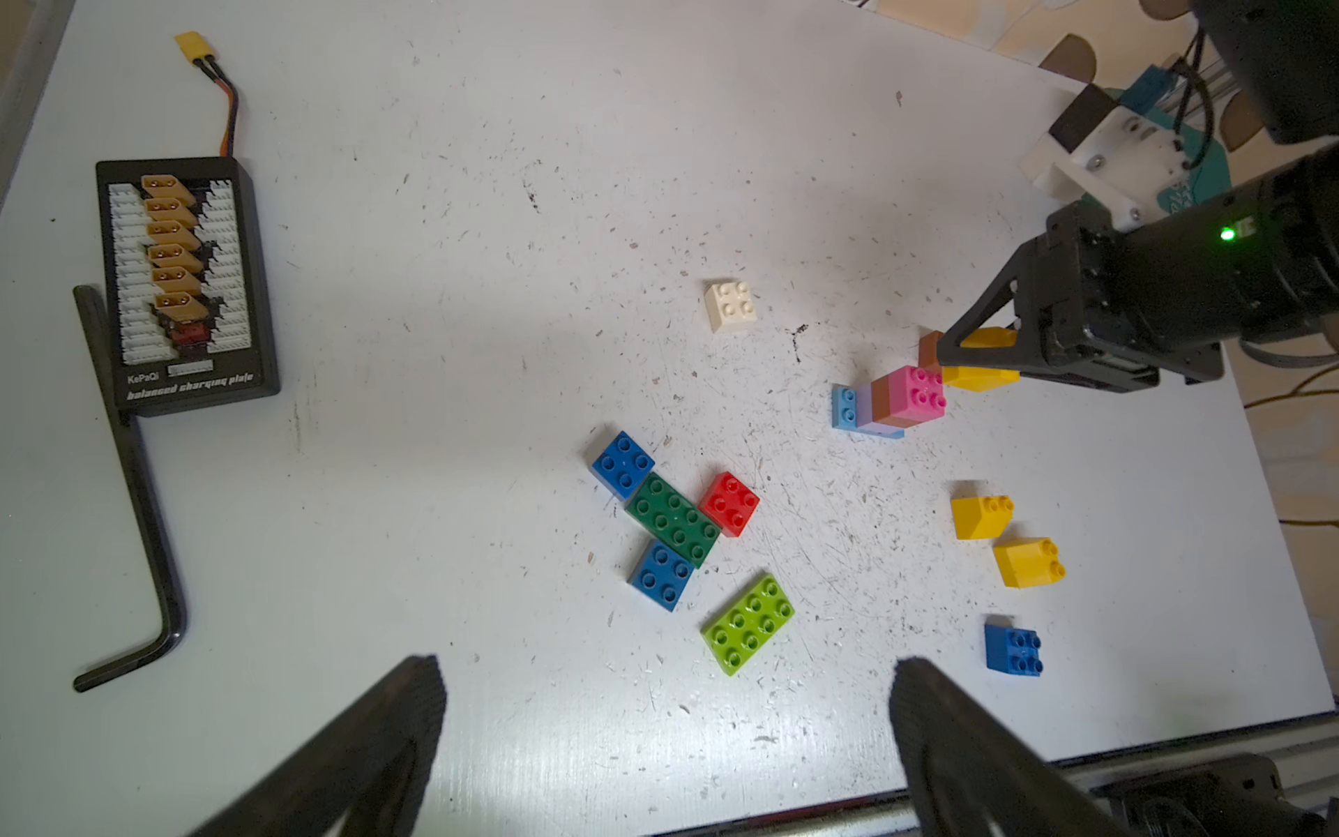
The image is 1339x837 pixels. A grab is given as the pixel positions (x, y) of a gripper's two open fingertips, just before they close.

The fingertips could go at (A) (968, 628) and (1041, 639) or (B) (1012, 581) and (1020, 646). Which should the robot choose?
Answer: A

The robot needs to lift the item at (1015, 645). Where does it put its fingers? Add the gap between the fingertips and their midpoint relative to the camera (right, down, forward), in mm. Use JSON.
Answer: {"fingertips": [[1000, 598], [1012, 699]], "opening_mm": 70, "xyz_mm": [272, 172, 372]}

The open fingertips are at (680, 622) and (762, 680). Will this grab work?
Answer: Yes

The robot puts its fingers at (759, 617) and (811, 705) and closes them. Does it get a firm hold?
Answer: No

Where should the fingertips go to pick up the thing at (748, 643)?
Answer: [[725, 587], [769, 657]]

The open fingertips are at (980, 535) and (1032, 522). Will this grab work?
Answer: No

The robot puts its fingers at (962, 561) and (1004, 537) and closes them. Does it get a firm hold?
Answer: No

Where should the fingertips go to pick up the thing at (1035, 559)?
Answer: [[1004, 516], [1041, 604]]

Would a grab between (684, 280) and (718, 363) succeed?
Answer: No

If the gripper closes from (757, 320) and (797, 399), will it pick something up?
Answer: No

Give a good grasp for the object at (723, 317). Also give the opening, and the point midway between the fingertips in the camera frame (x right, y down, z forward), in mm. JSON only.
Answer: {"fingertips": [[693, 328], [757, 297]], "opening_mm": 65, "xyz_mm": [48, -80, 375]}

